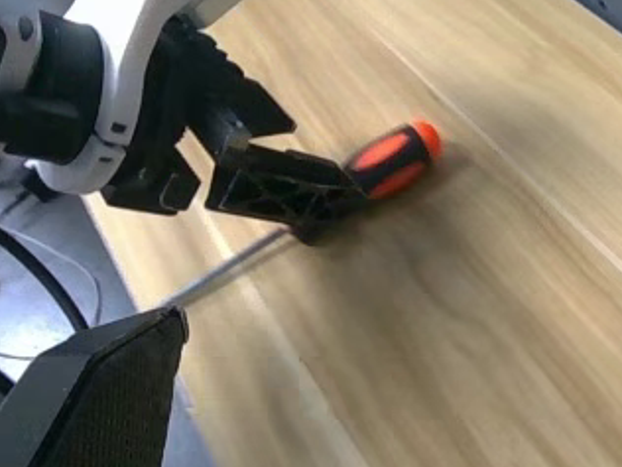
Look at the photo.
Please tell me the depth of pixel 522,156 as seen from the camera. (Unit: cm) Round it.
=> I'd estimate 37 cm.
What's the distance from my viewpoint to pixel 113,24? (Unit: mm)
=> 259 mm.
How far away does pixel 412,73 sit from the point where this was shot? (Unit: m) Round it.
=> Approximately 0.43 m.
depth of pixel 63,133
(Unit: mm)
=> Depth: 253 mm.
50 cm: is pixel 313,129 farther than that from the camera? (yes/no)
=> no
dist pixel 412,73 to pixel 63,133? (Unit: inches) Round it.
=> It comes to 9 in.
